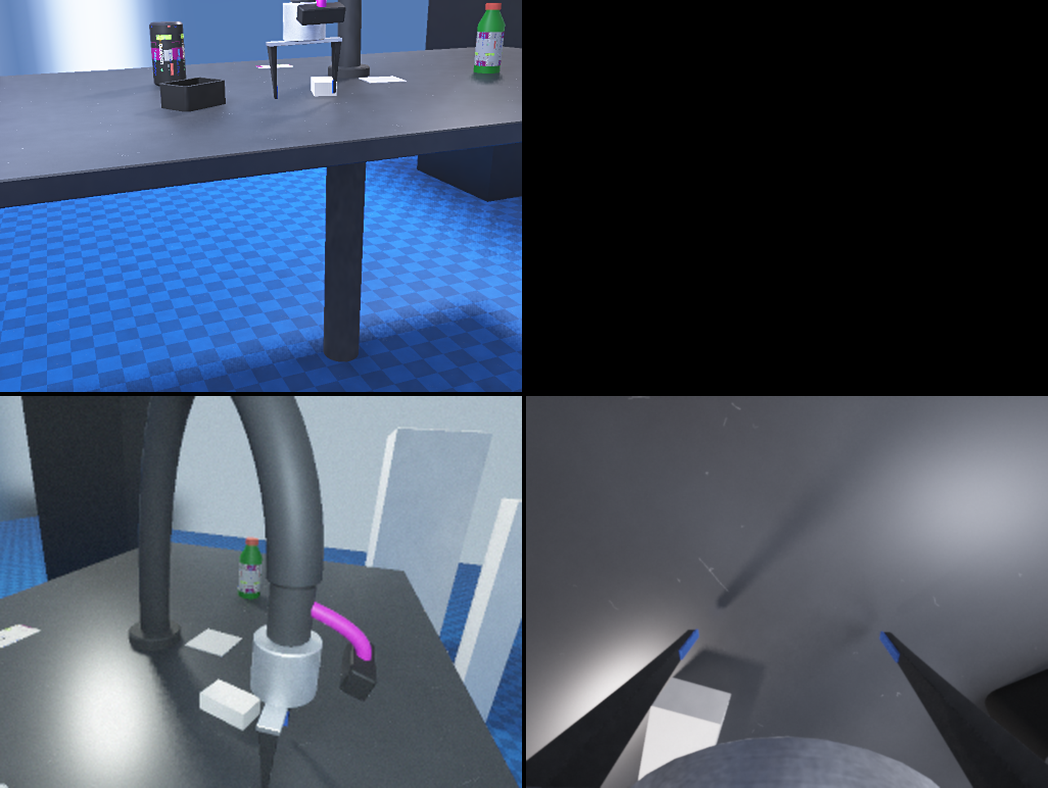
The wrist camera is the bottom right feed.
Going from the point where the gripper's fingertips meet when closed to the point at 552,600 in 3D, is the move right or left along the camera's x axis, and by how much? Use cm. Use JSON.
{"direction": "left", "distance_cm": 13.6}

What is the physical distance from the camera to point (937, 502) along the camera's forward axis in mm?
117

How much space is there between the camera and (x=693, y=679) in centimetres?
15.4

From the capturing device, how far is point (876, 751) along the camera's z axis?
0.553 ft

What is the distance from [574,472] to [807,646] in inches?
5.85

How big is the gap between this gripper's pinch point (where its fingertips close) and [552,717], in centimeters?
17.9

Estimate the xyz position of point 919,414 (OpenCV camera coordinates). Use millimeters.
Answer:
(58, -77, 106)

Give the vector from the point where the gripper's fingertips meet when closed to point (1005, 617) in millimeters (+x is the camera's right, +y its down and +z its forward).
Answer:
(119, -9, 5)

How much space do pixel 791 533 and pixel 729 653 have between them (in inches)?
3.15

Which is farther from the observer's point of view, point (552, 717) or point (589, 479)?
point (552, 717)

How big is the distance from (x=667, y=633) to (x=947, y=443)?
0.173 meters

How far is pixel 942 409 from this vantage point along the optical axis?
10.5 cm

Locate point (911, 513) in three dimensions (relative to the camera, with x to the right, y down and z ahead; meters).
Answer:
(0.061, -0.038, 0.119)

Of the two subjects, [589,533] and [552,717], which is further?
[552,717]

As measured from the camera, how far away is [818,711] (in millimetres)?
159

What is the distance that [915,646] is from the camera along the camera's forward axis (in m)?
0.142

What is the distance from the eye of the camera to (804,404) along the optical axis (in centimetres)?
10.6

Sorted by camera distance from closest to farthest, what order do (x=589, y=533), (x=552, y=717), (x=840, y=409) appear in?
(x=840, y=409) → (x=589, y=533) → (x=552, y=717)

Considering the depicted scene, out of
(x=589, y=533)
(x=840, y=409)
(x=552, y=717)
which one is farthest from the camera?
(x=552, y=717)

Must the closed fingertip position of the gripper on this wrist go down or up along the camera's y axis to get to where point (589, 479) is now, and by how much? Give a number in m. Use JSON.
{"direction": "up", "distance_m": 0.077}

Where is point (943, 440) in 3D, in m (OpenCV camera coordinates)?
(0.070, -0.068, 0.109)

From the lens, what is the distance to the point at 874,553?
0.126 m

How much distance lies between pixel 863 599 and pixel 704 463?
0.105m

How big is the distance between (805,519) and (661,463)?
2.89 inches

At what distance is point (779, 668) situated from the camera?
149 mm
